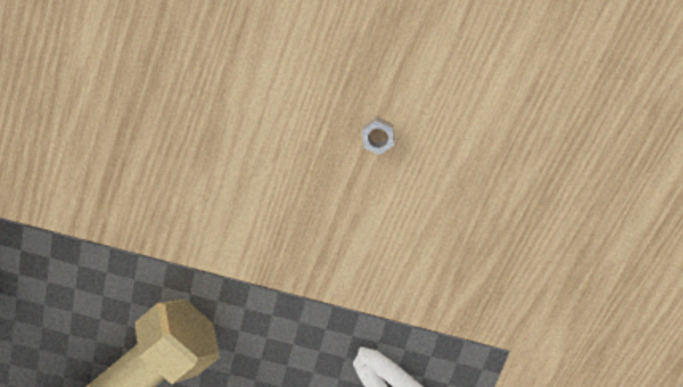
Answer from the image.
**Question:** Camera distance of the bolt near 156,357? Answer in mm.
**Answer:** ~270 mm.

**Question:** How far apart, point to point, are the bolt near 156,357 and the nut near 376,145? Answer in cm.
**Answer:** ~10.1 cm.

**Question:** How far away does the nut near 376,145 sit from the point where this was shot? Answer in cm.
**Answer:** ~25.8 cm.

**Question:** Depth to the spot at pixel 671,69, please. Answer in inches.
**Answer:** ~9.6 in.

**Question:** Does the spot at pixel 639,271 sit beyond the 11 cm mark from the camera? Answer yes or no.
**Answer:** Yes.

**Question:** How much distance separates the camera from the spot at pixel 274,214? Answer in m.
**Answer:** ~0.274 m.

